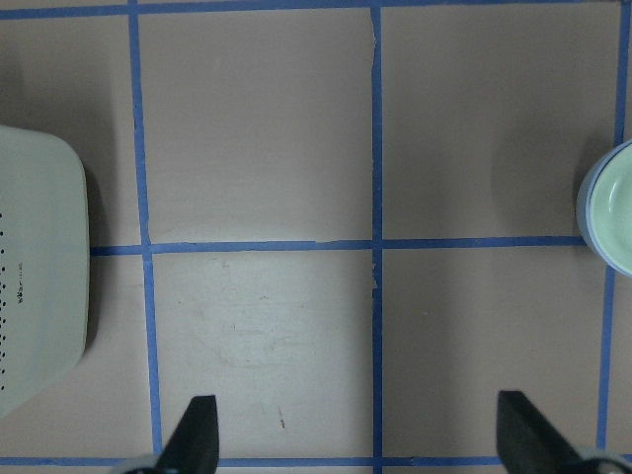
I need to know: is point column 556, row 132 over 100 cm from the camera? Yes or no?
No
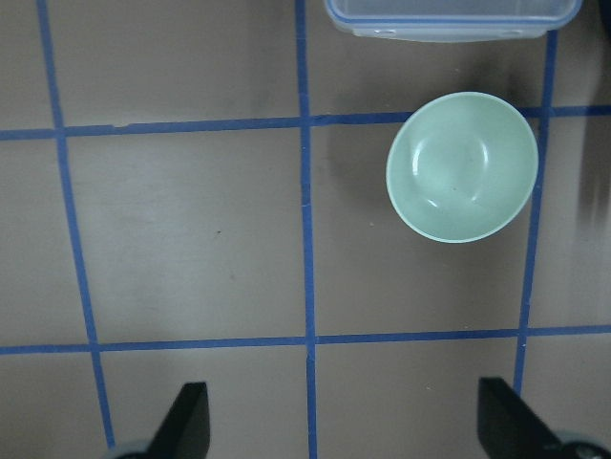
I need to know: is point column 138, row 387 over 25 cm from the camera? Yes or no?
Yes
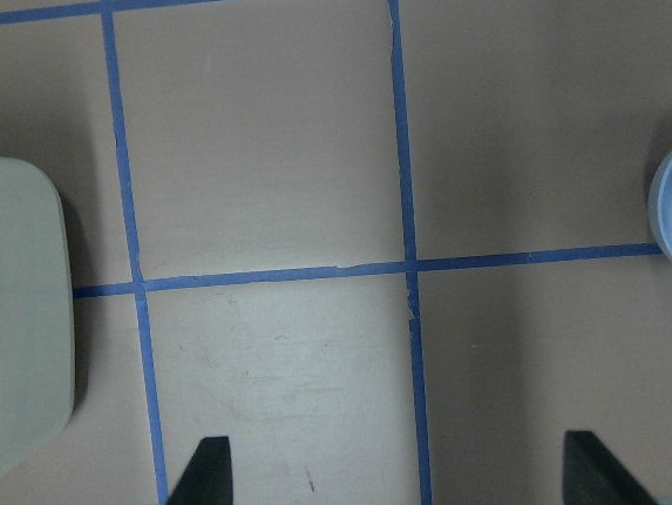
I need to know: is point column 510, row 220 over 20 cm from the camera? Yes or no?
Yes
